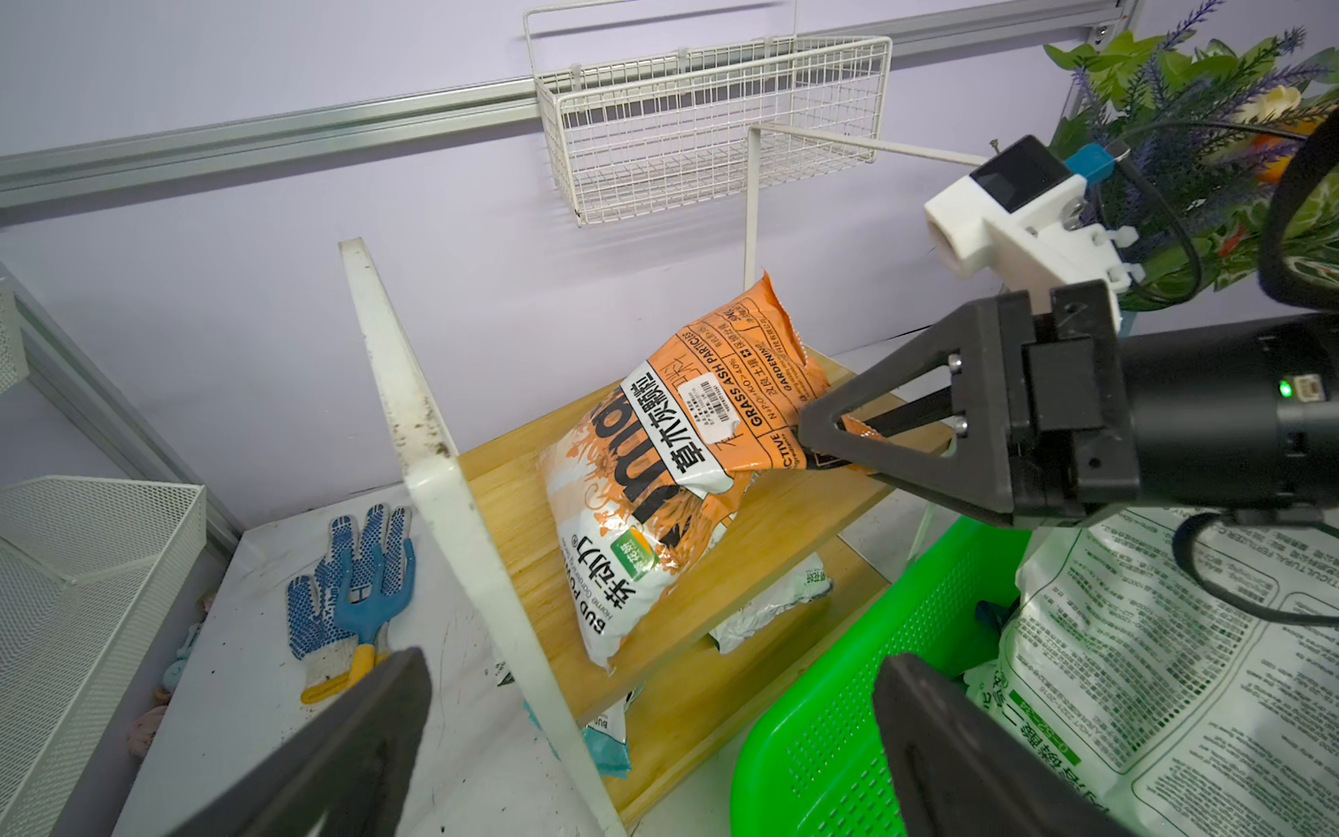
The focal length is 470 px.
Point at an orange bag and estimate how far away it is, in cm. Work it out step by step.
Position in the image: (648, 475)
Edge pixels: (566, 569), (796, 334)
Apparent size = sqrt((796 - 566)**2 + (569 - 334)**2) = 329 px
Real size ~ 16.5 cm
Depth = focal length * real size / apparent size = 470 * 16.5 / 329 = 23.6 cm
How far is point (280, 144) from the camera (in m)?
0.408
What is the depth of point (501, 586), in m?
0.101
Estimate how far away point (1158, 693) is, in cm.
24.3
